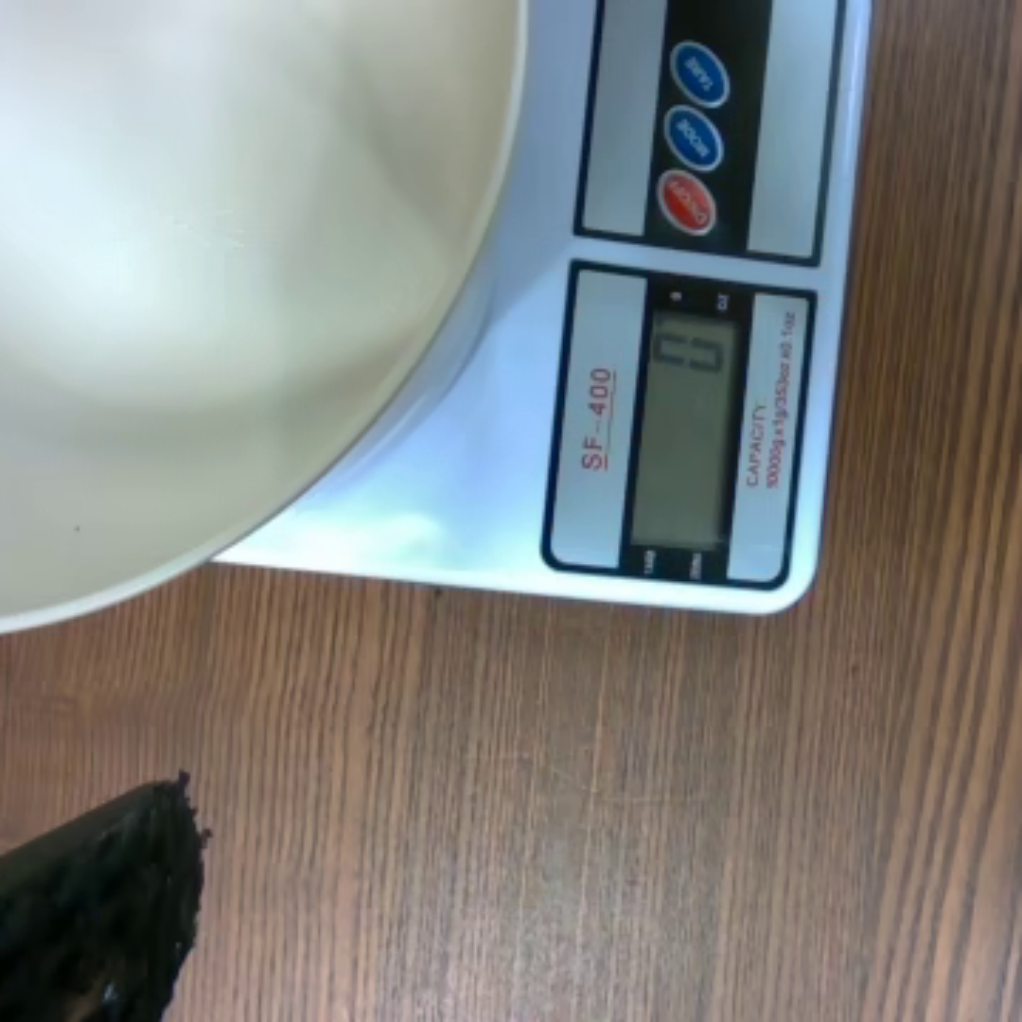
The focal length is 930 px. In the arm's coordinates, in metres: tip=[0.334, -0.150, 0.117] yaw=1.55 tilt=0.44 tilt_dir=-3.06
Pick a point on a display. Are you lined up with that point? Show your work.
Display: at (682, 464)
Going straight down, the gripper lands at: (671, 645)
Error right in the picture ≈ 0.002 m
Error up in the picture ≈ 0.043 m
Picture right, in the arm's axes = (cos(yaw), sin(yaw)) = (cos(1.55), sin(1.55)) = (0.021, 1.000)
Picture up, in the arm's axes = (-sin(yaw), cos(yaw)) = (-1.000, 0.021)
Move = error right × picture right + error up × picture up = 0.002 × (0.021, 1.000) + 0.043 × (-1.000, 0.021) = (-0.043, 0.003) m
Goal = tip + move = (0.334, -0.150) + (-0.043, 0.003) = (0.291, -0.147) m
Distance to move = √((-0.043)² + 0.003²) = 0.043 m
Lined up (within 0.02 m)? 0.043 ≥ 0.02, so no
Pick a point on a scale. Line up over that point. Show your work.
Scale: at (606, 469)
Going straight down, the gripper lands at: (671, 645)
Error right in the picture ≈ -0.015 m
Error up in the picture ≈ 0.042 m
Picture right, in the arm's axes = (cos(yaw), sin(yaw)) = (cos(1.55), sin(1.55)) = (0.021, 1.000)
Picture up, in the arm's axes = (-sin(yaw), cos(yaw)) = (-1.000, 0.021)
Move = error right × picture right + error up × picture up = -0.015 × (0.021, 1.000) + 0.042 × (-1.000, 0.021) = (-0.042, -0.014) m
Goal = tip + move = (0.334, -0.150) + (-0.042, -0.014) = (0.292, -0.164) m
Distance to move = √((-0.042)² + (-0.014)²) = 0.044 m
Already lined up (within 0.02 m)? 0.044 ≥ 0.02, so no
